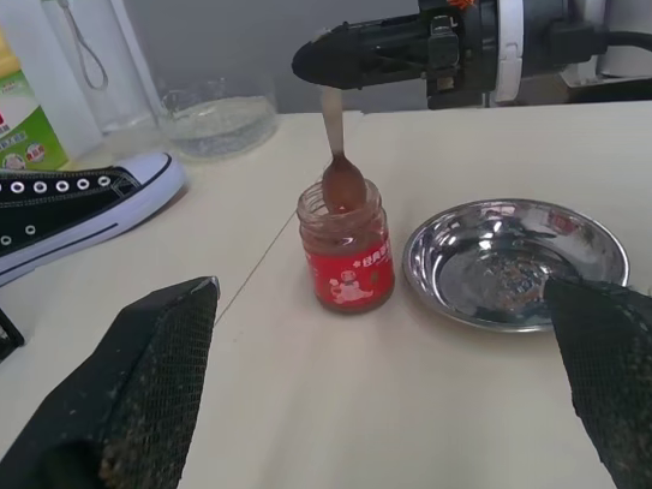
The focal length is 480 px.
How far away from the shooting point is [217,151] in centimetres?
58.7

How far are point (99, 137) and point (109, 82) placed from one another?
106mm

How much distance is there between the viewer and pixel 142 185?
473 mm

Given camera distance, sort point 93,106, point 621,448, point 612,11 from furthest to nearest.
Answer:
point 93,106 > point 612,11 > point 621,448

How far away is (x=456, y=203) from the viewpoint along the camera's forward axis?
0.405 metres

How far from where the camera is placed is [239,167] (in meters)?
0.561

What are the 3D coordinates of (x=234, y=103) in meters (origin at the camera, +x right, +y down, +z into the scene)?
(-0.115, -0.178, 0.604)

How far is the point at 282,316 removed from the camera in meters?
0.334

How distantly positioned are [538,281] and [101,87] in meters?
0.529

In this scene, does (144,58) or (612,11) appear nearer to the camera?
(612,11)

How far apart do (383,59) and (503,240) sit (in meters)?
0.172

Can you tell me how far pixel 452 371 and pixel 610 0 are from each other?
0.198 metres

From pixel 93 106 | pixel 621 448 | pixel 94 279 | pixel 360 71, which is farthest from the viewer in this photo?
pixel 93 106

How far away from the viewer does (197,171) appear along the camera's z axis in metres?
0.577

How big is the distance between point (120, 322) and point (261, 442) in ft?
0.666

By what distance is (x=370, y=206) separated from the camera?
11.17 inches

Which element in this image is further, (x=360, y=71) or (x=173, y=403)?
(x=360, y=71)

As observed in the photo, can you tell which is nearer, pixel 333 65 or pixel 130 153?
pixel 333 65

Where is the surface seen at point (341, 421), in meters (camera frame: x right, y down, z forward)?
(0.009, 0.096, 0.256)

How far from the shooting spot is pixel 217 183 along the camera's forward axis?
0.536 meters

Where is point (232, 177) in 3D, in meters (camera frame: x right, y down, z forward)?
(-0.106, -0.076, 0.542)

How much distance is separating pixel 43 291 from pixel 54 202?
8.4cm

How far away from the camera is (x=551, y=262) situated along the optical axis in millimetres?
317
